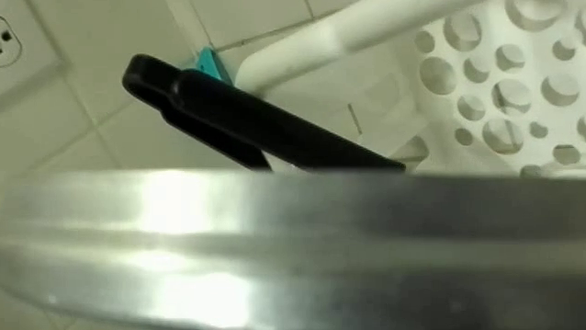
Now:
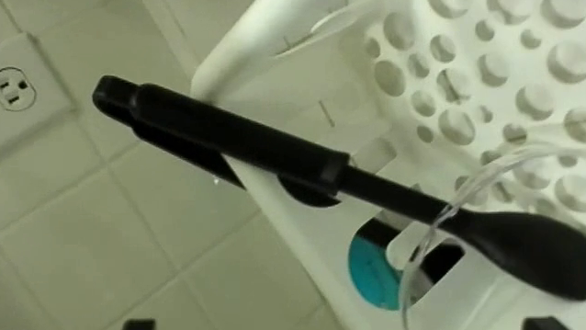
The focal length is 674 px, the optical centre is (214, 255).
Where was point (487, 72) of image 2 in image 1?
[550, 88]
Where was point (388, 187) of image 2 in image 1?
hidden
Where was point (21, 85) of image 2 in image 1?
[4, 36]
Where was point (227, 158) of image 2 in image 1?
[266, 154]
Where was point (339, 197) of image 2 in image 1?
hidden
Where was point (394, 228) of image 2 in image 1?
hidden
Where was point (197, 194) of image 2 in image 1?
[186, 162]
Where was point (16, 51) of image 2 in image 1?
out of view
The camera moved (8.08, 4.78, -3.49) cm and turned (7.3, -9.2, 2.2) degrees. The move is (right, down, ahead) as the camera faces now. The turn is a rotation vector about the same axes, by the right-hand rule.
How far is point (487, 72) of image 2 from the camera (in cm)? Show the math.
Same point in image 1: (550, 88)
Lens distortion: small
With the camera's turn undone = (550, 88) rotated by (-7.3, 9.2, -2.2) degrees = (681, 149)
Disparity in x = 681 - 487 = 194 px
Pixels from centre = 681 - 214 = 467 px
Depth = (focal length * move right - pixels from centre * move ahead) / disparity = (674 * 8.08 - 467 * (-3.49)) / 194 = (5445.92 - (-1629.83)) / 194 = 7075.75 / 194 = 36.5 cm
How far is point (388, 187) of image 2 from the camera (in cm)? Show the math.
Same point in image 1: hidden, so can't triangulate
Depth by eye ≈ 37.9 cm
